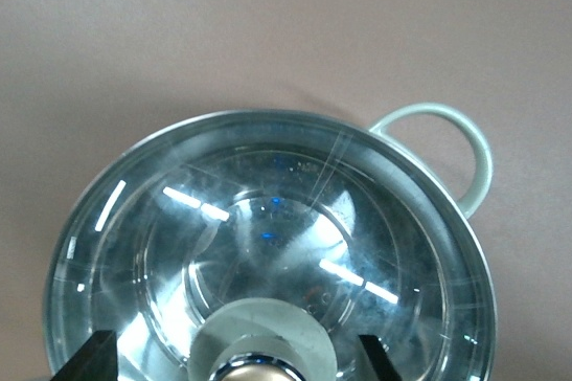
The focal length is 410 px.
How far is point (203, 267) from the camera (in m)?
0.29
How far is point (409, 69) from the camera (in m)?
0.32
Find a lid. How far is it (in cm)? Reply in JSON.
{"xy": [297, 208], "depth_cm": 27.6}
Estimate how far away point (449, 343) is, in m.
0.23
